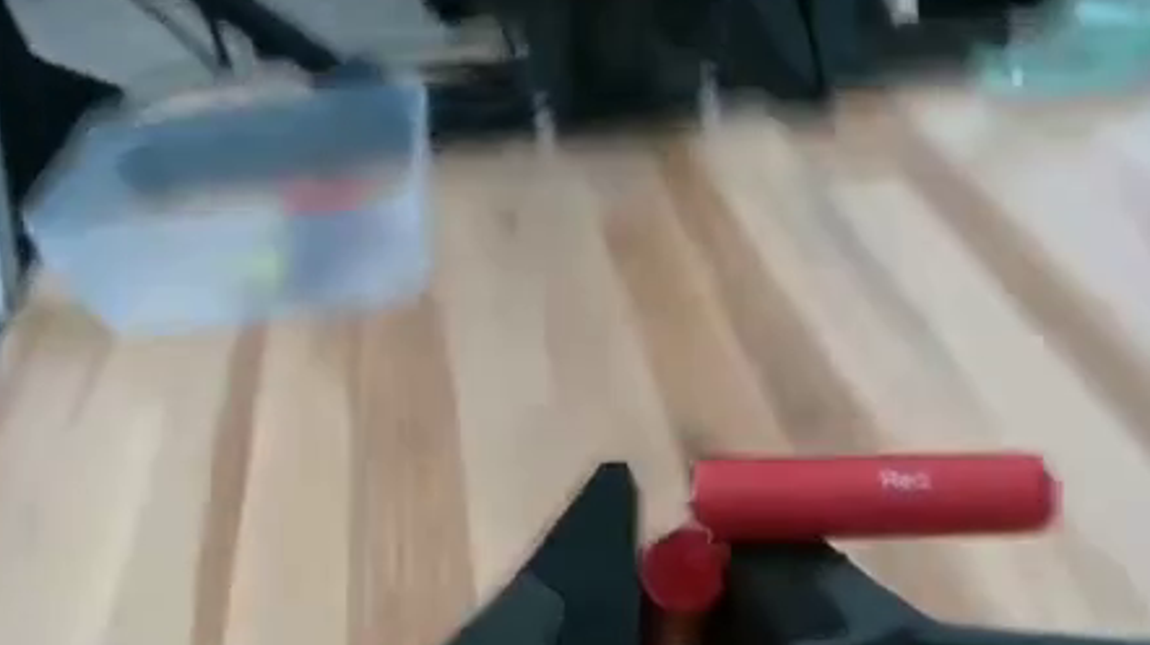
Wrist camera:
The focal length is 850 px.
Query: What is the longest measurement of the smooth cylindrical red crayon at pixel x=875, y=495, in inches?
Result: 1.4 in
